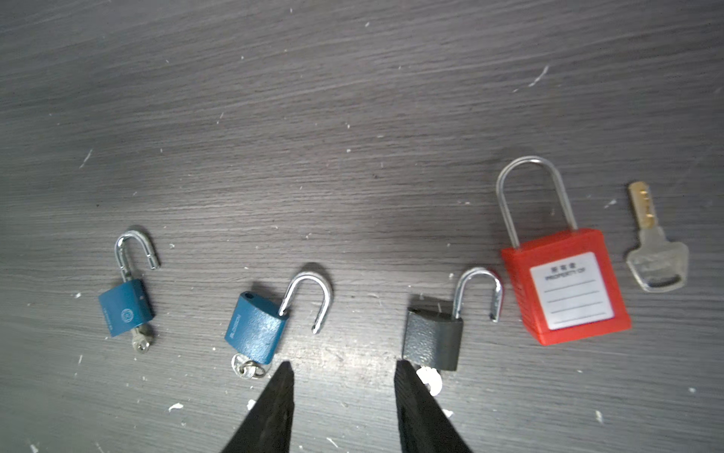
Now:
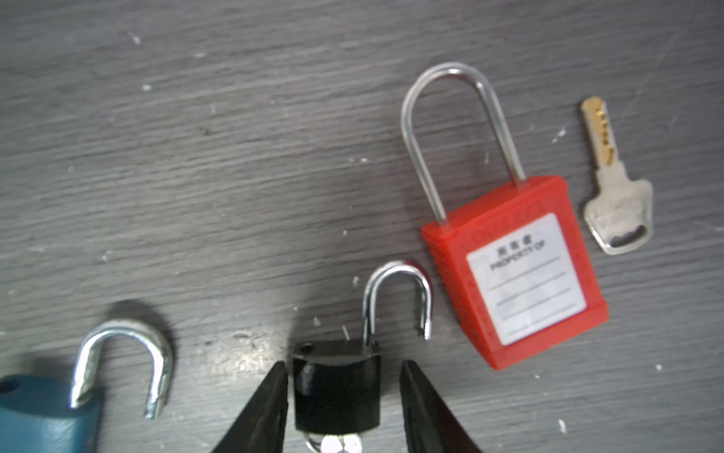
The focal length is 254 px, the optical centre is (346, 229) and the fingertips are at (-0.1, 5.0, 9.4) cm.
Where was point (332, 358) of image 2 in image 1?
[432, 318]
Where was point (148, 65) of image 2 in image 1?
[352, 139]
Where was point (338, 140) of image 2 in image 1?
[453, 189]
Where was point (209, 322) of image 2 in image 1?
[356, 284]
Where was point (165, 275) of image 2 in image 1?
[337, 252]
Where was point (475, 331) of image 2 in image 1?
[530, 319]
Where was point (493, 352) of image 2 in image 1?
[542, 332]
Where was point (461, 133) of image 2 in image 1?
[536, 194]
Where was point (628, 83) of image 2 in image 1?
[670, 174]
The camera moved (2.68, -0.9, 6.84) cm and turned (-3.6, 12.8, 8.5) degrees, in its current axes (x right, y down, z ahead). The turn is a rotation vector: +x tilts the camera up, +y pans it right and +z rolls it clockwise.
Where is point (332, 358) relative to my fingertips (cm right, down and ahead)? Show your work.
In image 1: (432, 318)
Lens distortion: small
Corrected for the turn = (432, 318) rotated by (3.6, -12.8, -8.5) degrees = (382, 288)
Shift in y = 288 - 358 = -70 px
Pixels from centre = 288 - 229 = 59 px
Depth = (focal length * move down - pixels from centre * move ahead) / shift = (254 * (-0.9) - 59 * 6.84) / (-70) = (-228.6 - 403.56) / (-70) = -632.16 / (-70) = 9.0 cm
Right of the camera ≈ -0.5 cm
Down from the camera ≈ 4.3 cm
From the fingertips = (right, down, depth) - fingertips = (-0.5, 4.3, 9.0) - (-0.1, 5.0, 9.4) = (-0.4, -0.7, -0.4) cm
Between the fingers? yes
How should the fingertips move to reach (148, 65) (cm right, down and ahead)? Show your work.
In image 1: (352, 139)
Lens distortion: small
Corrected for the turn = (352, 139) rotated by (3.6, -12.8, -8.5) degrees = (279, 122)
Shift in x = 279 - 148 = 131 px
Pixels from centre = 279 - 346 = -67 px
Depth = (focal length * move right - pixels from centre * move ahead) / shift = (254 * 2.68 - (-67) * 6.84) / 131 = (680.72 - (-458.28)) / 131 = 1139 / 131 = 8.7 cm
Right of the camera ≈ -6.7 cm
Down from the camera ≈ -5.3 cm
From the fingertips = (right, down, depth) - fingertips = (-6.7, -5.3, 8.7) - (-0.1, 5.0, 9.4) = (-6.6, -10.3, -0.7) cm
Between the fingers? no
